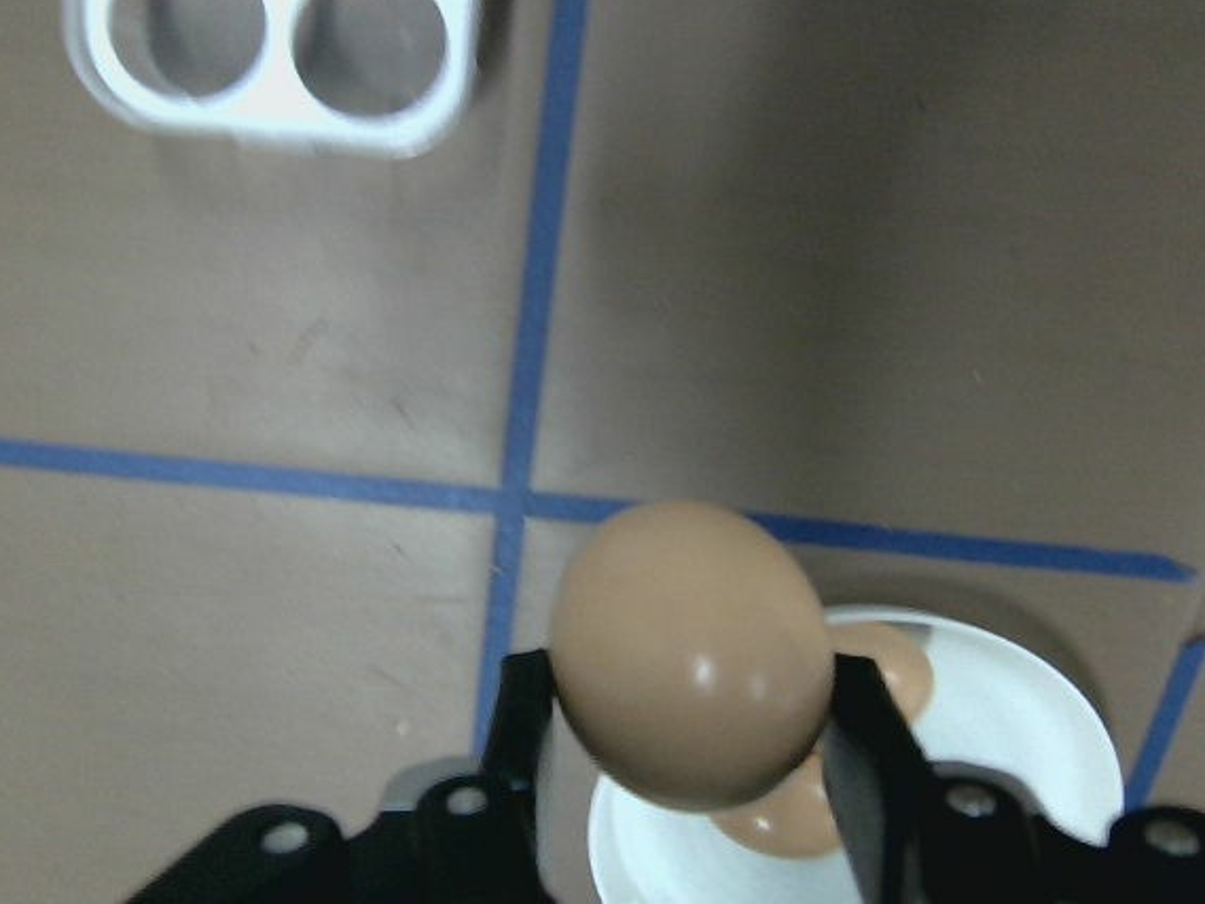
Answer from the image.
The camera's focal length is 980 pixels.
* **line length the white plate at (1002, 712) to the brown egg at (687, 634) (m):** 0.263
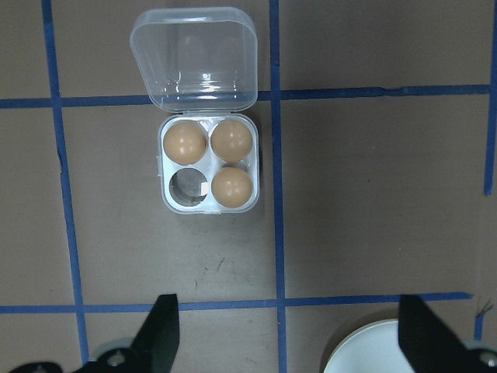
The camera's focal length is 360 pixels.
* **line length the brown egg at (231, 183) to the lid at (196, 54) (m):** 0.147
